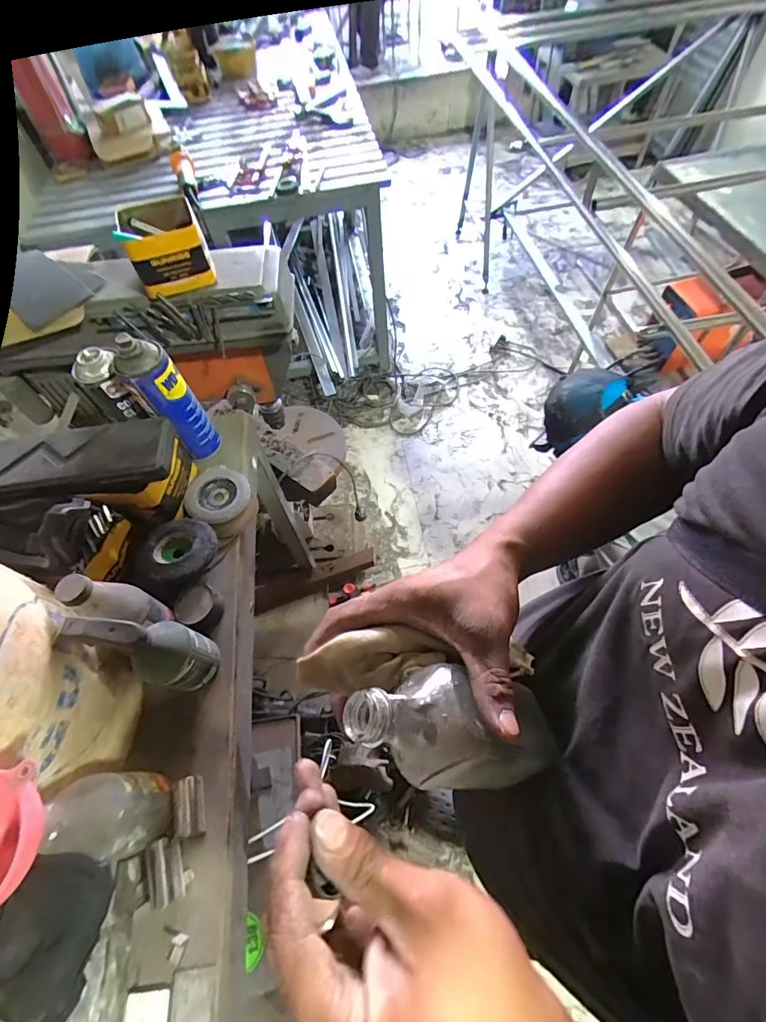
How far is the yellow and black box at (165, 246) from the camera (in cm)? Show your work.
Opposite edges: (149, 200), (177, 295)
True size ≈ 16.4 cm
Apparent size = √((177 - 149)² + (295 - 200)²) = 99 px
Focal length ≈ 430 px
Depth = focal length · true size / apparent size = 430 · 16.4 / 99 = 71.2 cm
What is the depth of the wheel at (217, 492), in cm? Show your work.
Opposite edges: (188, 487), (246, 510)
True size ≈ 9.1 cm
Apparent size = √((246 - 188)² + (510 - 487)²) = 62 px
Depth = focal length · true size / apparent size = 430 · 9.1 / 62 = 63.1 cm
